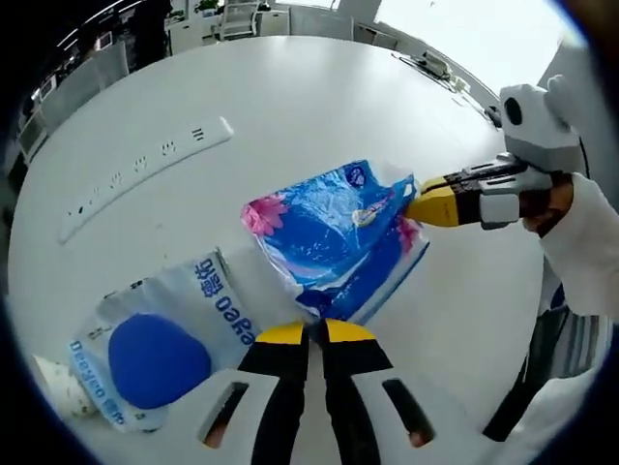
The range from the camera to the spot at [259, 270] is 15.4 centimetres.
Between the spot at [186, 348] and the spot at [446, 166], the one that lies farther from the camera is the spot at [446, 166].
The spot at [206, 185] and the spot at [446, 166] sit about 35.4 centimetres from each other.
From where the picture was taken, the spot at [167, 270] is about 12.6 centimetres away.
